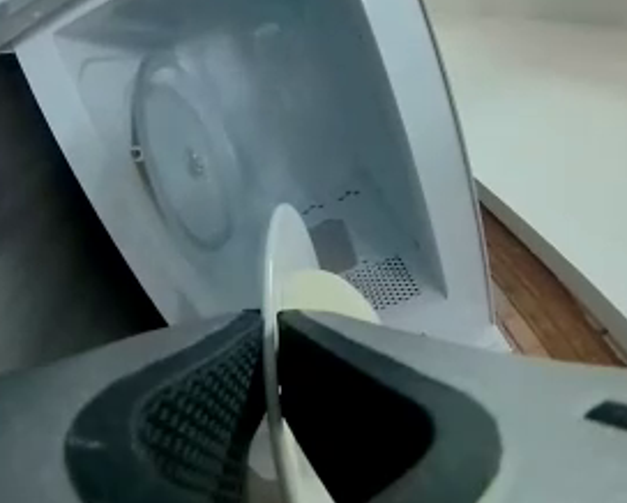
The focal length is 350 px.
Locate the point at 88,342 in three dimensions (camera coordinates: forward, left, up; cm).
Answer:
(19.6, 13.4, -6.4)

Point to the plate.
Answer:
(280, 271)

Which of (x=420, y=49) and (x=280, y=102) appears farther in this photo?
(x=280, y=102)

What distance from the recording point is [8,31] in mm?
119

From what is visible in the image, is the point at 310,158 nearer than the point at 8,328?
No

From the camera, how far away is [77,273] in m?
0.20

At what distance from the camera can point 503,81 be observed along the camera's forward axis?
1670 millimetres

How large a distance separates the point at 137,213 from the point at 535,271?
111.7 cm

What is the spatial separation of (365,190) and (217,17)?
29.6cm

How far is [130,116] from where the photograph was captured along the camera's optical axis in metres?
0.22

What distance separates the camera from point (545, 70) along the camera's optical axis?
5.219ft

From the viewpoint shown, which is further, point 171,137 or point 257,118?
point 257,118

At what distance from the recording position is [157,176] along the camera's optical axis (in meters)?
0.25

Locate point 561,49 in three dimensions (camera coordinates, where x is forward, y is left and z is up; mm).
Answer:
(1705, -1583, 1104)

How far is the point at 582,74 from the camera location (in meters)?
1.42

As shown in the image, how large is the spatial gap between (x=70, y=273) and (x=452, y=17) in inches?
171.84

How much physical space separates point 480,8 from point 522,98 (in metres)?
2.27

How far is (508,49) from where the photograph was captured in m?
1.99
